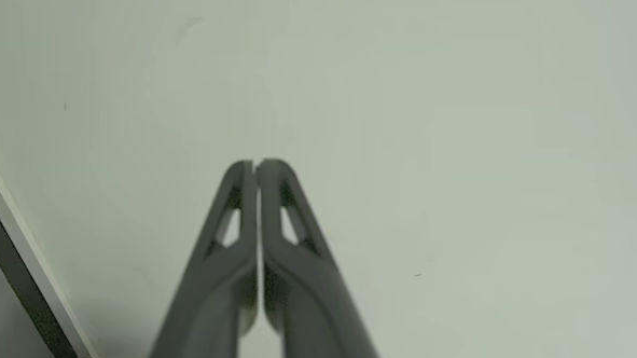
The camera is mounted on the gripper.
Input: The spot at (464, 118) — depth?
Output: 24.5 in
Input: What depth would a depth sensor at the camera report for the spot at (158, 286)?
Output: 30.1 in
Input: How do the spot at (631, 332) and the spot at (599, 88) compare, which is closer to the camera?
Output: the spot at (599, 88)
